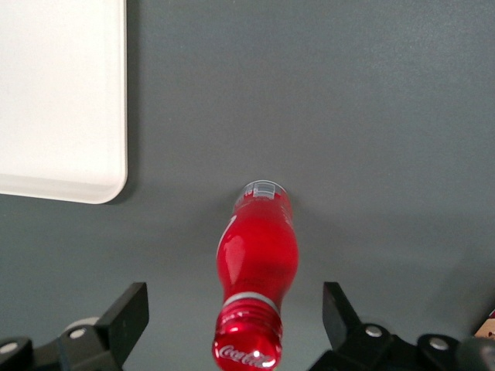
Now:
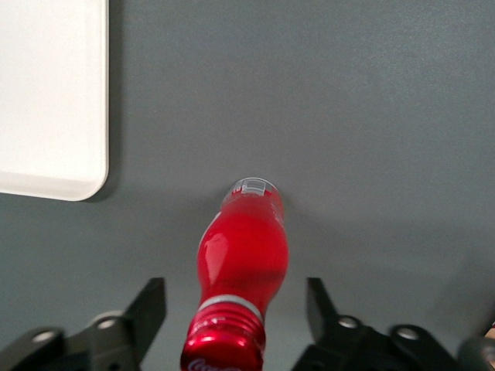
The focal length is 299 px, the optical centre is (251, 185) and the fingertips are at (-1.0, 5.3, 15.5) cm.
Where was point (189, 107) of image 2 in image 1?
[202, 114]
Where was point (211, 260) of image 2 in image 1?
[231, 261]
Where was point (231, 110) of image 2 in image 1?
[241, 118]
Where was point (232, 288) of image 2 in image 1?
[252, 286]
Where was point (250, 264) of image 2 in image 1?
[265, 264]
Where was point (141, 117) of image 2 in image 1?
[157, 125]
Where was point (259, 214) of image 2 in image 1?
[271, 217]
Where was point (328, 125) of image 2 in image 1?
[333, 130]
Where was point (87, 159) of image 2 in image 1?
[107, 164]
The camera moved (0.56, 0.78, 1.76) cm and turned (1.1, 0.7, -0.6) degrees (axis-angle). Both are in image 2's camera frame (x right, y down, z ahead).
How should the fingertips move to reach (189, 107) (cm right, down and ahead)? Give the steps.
In image 1: (202, 114)
Lens distortion: small, but the shift is too small to rely on once the turn is undone
Depth by eye ≈ 26.0 cm
Right of the camera = (x − centre x) × depth ÷ focal length = (189 − 251) × 26.0 ÷ 299 = -5.4 cm
Down from the camera = (y − centre y) × depth ÷ focal length = (107 − 185) × 26.0 ÷ 299 = -6.8 cm
Offset = (right, down, depth) − fingertips = (-5.4, -6.8, 26.0) − (-1.0, 5.3, 15.5) = (-4.4, -12.1, 10.5) cm
Between the fingers? no
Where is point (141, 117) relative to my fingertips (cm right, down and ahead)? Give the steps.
In image 1: (157, 125)
Lens distortion: small
Without the rotation = (157, 125) rotated by (-1.1, -0.7, 0.6) degrees = (154, 130)
Disparity in x = 154 − 141 = 13 px
Pixels from centre = 154 − 251 = -97 px
Depth = (focal length × move right − pixels from centre × move ahead) ÷ disparity = (299 × 0.56 − (-97) × 1.76) ÷ 13 = (167.44 − (-170.72)) ÷ 13 = 338.16 ÷ 13 = 26.0 cm
Right of the camera = (x − centre x) × depth ÷ focal length = (141 − 251) × 26.0 ÷ 299 = -9.6 cm
Down from the camera = (y − centre y) × depth ÷ focal length = (117 − 185) × 26.0 ÷ 299 = -5.9 cm
Offset = (right, down, depth) − fingertips = (-9.6, -5.9, 26.0) − (-1.0, 5.3, 15.5) = (-8.6, -11.2, 10.5) cm
Between the fingers? no
